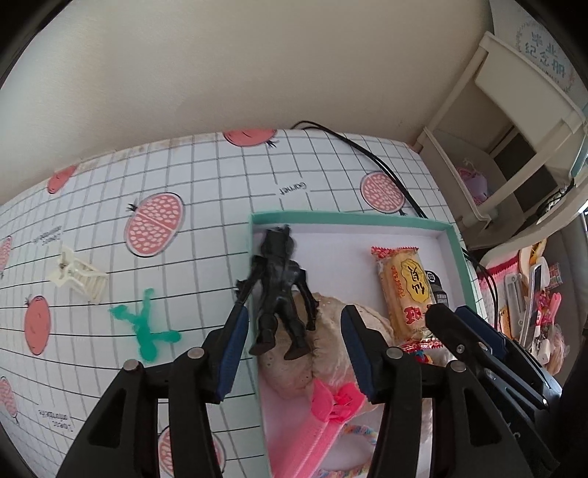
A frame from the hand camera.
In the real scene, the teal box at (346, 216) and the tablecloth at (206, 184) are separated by 14.3 cm, point to point.
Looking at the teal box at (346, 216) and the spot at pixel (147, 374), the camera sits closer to the spot at pixel (147, 374).
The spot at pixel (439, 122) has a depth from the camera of 31.1 cm.
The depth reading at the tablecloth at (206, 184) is 21.3 cm.
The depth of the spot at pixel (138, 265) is 17.0 cm.
